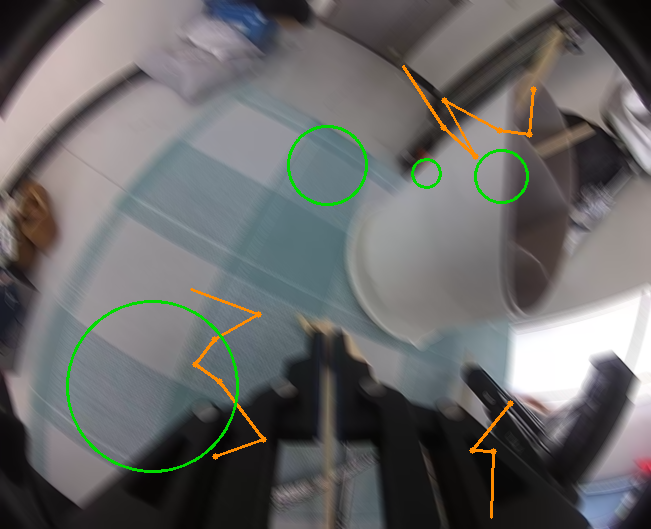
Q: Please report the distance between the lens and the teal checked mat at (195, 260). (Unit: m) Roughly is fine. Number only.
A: 0.13
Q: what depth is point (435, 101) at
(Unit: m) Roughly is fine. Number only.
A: 1.55
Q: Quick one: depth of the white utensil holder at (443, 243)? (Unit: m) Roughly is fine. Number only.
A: 0.10
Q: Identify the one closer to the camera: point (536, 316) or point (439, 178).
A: point (439, 178)
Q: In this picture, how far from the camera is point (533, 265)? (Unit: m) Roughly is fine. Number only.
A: 0.11
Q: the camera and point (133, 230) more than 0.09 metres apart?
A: yes
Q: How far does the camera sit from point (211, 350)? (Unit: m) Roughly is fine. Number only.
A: 0.13
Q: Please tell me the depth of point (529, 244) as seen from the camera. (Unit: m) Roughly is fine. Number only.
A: 0.13
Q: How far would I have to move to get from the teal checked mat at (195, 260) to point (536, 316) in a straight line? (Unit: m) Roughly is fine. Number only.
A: 0.49
